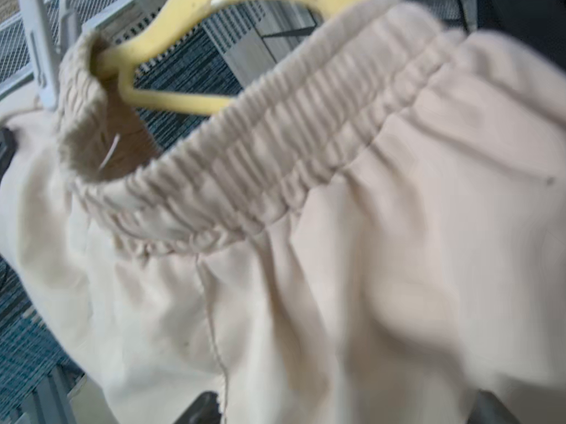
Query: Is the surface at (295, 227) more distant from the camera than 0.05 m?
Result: Yep
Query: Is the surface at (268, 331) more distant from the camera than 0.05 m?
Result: Yep
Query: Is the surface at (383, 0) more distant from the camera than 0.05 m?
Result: Yep
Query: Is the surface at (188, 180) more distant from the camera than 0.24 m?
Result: Nope
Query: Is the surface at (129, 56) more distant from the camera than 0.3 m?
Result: Nope
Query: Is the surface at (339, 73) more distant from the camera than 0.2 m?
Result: Nope
